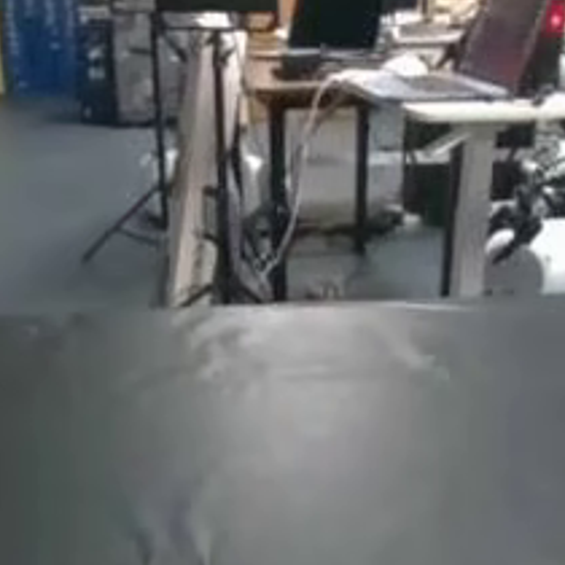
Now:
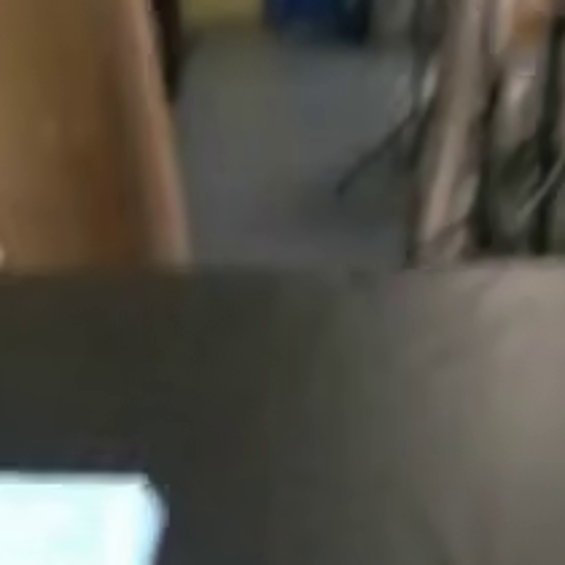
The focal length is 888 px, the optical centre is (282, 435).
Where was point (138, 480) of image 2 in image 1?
out of view
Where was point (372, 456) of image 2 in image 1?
[84, 470]
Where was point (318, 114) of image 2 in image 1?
[63, 188]
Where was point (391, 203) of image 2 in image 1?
[139, 272]
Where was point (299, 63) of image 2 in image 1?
[42, 138]
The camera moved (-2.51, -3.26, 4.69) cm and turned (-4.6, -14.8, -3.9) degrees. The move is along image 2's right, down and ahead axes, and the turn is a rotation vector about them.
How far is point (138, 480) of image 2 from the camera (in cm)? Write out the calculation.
Match in image 1: out of view, so can't triangulate
Depth ≈ 43.0 cm
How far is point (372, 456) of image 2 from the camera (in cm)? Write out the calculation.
Match in image 1: (84, 470)
Lens distortion: small
With the camera's turn undone = (84, 470) rotated by (4.6, 14.8, 3.9) degrees = (317, 393)
Disparity in y = 393 − 456 = -63 px
Pixels from centre = 393 − 435 = -42 px
Depth = (focal length × move down − pixels from centre × move ahead) ÷ disparity = (888 × (-3.26) − (-42) × 4.69) ÷ (-63) = (-2894.88 − (-196.98)) ÷ (-63) = -2697.9 ÷ (-63) = 42.8 cm
